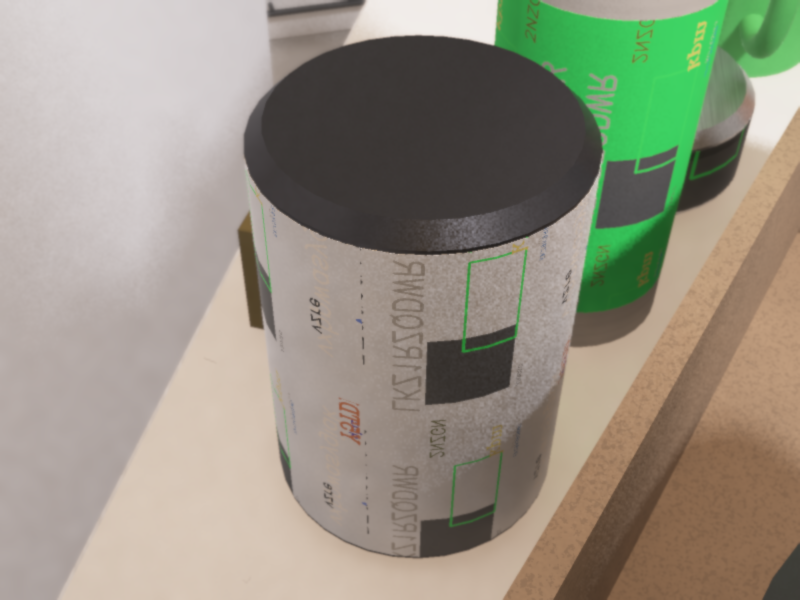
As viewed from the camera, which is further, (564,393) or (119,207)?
(119,207)

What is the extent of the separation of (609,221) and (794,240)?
0.10 metres

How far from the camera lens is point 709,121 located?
34.3 centimetres

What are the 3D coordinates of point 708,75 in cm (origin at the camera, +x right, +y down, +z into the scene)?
(8.0, -5.8, 26.8)

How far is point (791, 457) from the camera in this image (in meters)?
0.28

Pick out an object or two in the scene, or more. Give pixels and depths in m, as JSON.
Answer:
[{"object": "can", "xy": [419, 282], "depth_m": 0.193}]

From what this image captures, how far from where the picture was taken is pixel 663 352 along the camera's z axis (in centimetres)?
21.3

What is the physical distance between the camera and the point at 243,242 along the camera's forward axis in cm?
29.7

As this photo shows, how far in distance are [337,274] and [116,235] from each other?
56.2 centimetres

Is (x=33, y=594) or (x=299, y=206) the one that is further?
(x=33, y=594)

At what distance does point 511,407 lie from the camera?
0.746ft

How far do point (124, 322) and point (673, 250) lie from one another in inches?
20.01

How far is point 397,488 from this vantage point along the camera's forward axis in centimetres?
23.9

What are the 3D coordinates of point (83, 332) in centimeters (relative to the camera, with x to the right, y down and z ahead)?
(-21.3, 2.2, 69.9)

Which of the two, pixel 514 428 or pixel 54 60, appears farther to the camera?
pixel 54 60

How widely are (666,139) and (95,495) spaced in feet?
1.97

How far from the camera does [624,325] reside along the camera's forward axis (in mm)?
316

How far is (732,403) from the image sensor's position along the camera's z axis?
297 millimetres
